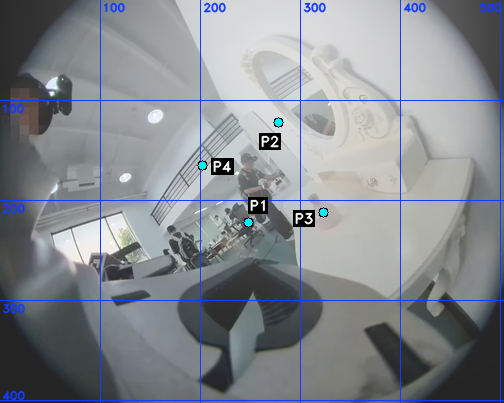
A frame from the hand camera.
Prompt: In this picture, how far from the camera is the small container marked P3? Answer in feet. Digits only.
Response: 1.0

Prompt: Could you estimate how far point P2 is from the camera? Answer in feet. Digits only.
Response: 3.4

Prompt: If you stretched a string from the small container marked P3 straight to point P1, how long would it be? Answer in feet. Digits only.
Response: 9.5

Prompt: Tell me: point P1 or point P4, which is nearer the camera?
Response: point P1

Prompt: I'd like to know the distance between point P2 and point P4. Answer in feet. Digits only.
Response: 12.0

